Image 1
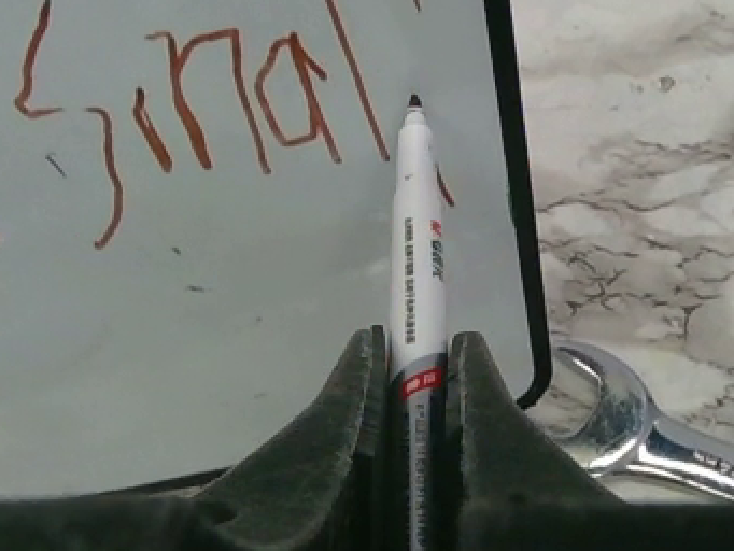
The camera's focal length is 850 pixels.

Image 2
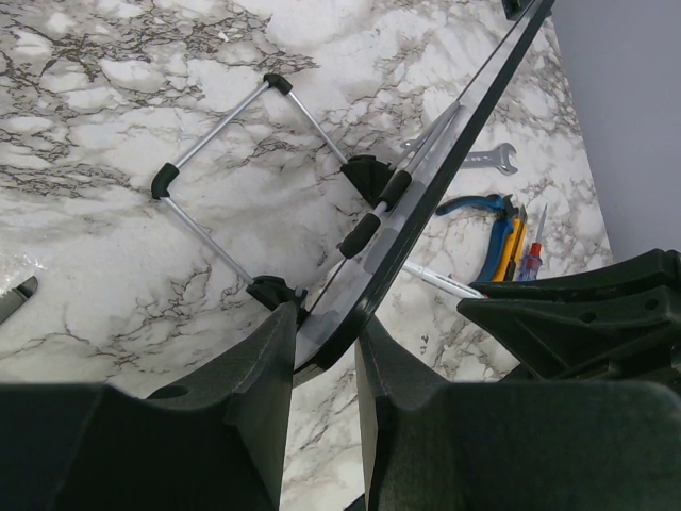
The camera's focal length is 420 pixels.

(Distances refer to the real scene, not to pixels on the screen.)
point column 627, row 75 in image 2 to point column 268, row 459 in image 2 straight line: 839 millimeters.
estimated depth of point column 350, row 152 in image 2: 396 millimeters.
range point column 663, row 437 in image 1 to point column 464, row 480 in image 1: 216 millimeters.
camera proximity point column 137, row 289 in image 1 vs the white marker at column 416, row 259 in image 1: The white marker at column 416, row 259 in image 1.
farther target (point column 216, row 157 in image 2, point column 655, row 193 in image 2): Point column 655, row 193 in image 2.
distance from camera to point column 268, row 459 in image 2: 94 millimeters.
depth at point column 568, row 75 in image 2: 740 millimeters.
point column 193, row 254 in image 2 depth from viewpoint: 294 millimeters.
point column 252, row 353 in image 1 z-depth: 247 millimeters.
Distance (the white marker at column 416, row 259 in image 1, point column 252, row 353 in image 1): 108 millimeters.
